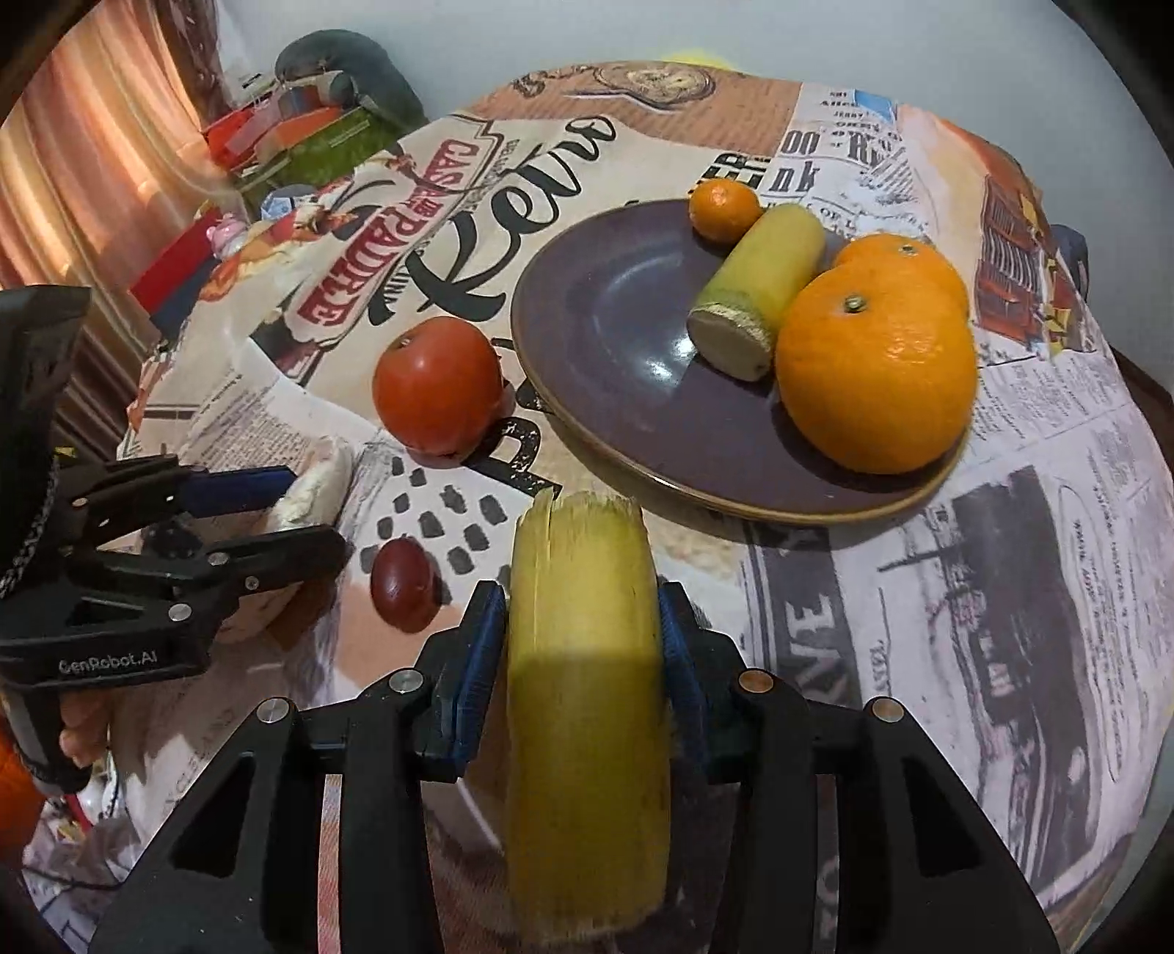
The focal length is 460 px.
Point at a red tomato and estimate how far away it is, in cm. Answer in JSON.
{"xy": [437, 384], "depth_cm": 14.0}
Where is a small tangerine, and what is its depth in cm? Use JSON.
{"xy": [722, 210], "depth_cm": 18.0}
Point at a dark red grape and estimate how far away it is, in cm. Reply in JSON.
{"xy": [403, 582], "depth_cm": 12.6}
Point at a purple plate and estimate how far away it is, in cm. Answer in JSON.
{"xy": [624, 329], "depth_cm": 17.5}
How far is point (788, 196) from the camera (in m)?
0.232
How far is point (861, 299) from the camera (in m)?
0.097
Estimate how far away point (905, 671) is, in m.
0.099
